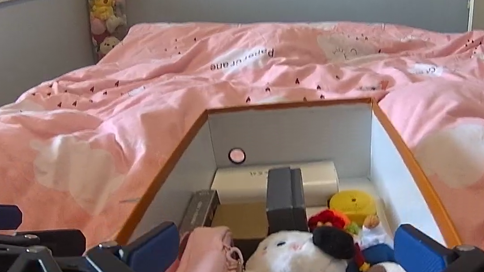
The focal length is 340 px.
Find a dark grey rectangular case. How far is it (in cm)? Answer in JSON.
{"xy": [287, 203], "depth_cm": 28.8}
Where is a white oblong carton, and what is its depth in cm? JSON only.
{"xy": [245, 178], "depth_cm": 41.8}
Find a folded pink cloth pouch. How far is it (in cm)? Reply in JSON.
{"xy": [204, 261], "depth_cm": 21.6}
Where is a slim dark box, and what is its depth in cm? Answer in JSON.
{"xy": [200, 212], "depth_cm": 31.7}
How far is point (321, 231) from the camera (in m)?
0.244
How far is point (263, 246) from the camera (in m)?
0.256
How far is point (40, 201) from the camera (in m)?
0.306
